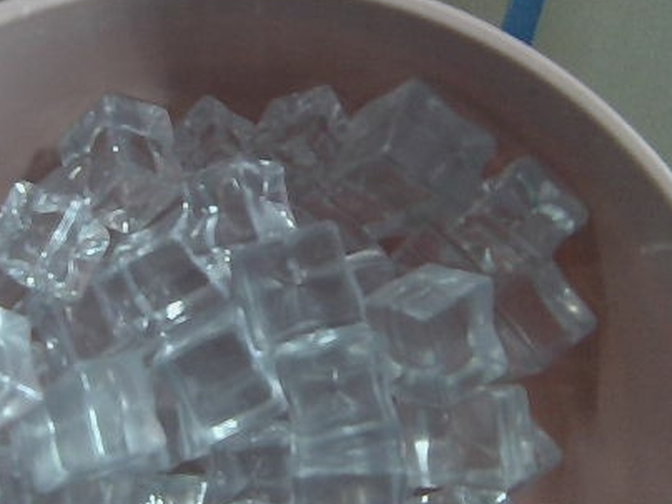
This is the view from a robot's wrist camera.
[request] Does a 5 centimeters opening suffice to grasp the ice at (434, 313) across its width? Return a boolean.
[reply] True
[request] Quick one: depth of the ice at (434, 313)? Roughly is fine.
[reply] That's 17 centimeters.
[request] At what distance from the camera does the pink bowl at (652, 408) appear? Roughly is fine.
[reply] Roughly 16 centimeters from the viewpoint.
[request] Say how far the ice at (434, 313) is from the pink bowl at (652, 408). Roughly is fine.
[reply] Just about 5 centimeters.
